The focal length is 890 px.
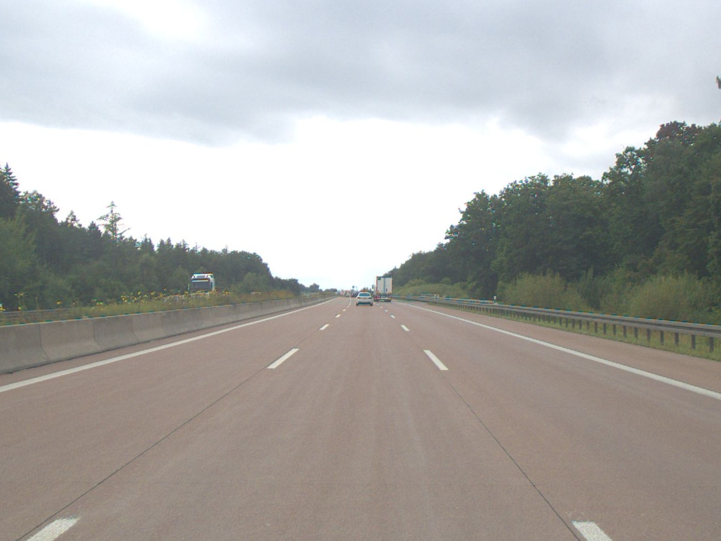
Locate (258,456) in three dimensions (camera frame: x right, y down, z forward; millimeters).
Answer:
(-948, 1648, 8283)

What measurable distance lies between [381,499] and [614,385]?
30.7 ft

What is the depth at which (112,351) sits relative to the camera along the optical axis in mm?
22288

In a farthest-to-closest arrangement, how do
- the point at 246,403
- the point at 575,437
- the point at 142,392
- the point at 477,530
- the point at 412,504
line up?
1. the point at 142,392
2. the point at 246,403
3. the point at 575,437
4. the point at 412,504
5. the point at 477,530

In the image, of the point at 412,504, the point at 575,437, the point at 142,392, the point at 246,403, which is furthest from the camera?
the point at 142,392

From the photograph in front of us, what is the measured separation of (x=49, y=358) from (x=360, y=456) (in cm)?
1195

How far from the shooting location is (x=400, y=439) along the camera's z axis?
9370 millimetres

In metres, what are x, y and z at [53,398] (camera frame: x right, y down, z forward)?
(-4.32, 1.73, 12.73)

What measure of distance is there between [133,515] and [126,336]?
1896 cm

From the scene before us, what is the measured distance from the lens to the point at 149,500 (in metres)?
6.61

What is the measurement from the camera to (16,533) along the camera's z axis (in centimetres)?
572

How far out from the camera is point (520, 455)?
843 cm

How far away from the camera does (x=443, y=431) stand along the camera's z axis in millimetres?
9816

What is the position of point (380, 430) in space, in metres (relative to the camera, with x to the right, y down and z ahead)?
(0.22, 1.70, 9.89)

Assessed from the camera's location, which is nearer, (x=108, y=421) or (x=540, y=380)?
(x=108, y=421)

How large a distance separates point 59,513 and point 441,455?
359 centimetres

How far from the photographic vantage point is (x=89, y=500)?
6.58 m

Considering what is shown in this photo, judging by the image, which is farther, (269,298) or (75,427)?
(269,298)

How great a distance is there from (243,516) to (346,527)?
75 cm

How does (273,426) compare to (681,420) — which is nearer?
(273,426)

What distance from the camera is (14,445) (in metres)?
8.89

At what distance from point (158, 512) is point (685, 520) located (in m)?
3.64

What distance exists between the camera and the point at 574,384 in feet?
48.7
